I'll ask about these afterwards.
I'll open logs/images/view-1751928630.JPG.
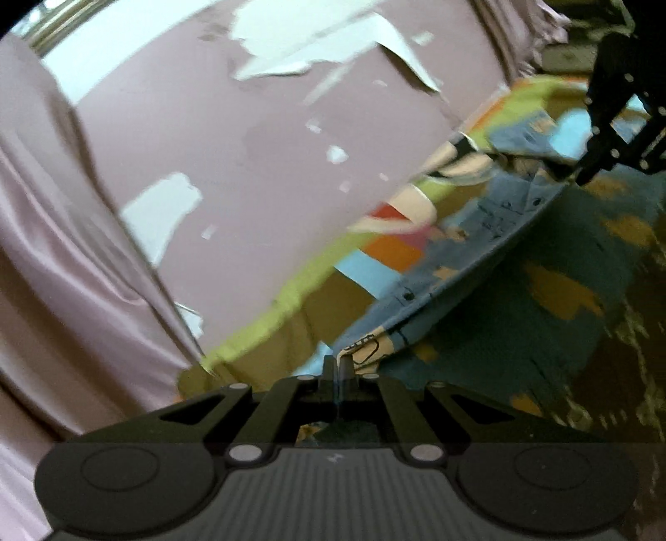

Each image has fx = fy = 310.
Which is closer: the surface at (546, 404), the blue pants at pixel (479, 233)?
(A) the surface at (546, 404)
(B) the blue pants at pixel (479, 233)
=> A
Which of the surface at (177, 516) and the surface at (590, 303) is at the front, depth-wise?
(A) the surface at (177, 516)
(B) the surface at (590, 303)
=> A
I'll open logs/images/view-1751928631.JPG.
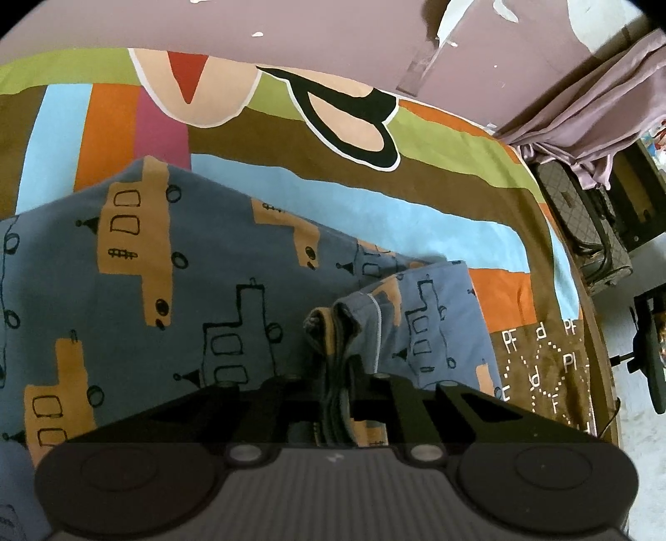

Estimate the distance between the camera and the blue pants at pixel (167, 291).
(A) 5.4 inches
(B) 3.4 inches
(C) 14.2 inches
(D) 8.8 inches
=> A
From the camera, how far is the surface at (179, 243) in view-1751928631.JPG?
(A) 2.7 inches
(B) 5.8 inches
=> B
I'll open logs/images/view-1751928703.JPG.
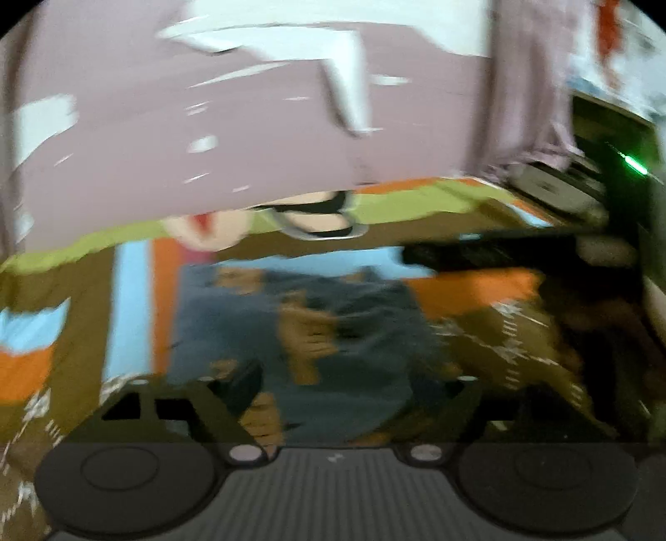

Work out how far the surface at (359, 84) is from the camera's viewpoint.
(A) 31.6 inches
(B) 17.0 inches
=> B
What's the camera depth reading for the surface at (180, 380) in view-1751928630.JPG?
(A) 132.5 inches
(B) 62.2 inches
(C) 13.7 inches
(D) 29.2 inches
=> C
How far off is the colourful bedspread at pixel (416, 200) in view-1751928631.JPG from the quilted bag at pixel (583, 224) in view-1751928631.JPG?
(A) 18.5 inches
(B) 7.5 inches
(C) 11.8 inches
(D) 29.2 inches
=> A
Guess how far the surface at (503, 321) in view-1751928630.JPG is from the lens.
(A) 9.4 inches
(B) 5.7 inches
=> A
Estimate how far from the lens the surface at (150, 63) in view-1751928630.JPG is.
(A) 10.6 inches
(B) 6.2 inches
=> A
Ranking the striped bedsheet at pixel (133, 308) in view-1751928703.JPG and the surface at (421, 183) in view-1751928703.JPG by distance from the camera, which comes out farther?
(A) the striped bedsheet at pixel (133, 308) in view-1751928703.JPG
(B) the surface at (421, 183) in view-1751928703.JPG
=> B
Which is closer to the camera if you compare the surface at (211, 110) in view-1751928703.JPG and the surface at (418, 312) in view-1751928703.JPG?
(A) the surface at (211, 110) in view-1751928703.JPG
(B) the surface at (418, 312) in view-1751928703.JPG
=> B
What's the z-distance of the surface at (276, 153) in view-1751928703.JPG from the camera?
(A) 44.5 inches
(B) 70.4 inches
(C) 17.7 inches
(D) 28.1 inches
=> C
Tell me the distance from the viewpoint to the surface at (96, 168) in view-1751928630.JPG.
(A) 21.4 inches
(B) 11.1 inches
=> B
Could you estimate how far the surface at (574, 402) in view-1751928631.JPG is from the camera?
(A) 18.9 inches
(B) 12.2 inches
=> B
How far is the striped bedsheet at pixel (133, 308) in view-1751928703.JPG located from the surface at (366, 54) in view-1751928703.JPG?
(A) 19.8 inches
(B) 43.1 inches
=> A
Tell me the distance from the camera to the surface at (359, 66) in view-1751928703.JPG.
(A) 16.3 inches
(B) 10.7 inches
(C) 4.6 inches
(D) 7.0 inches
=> A
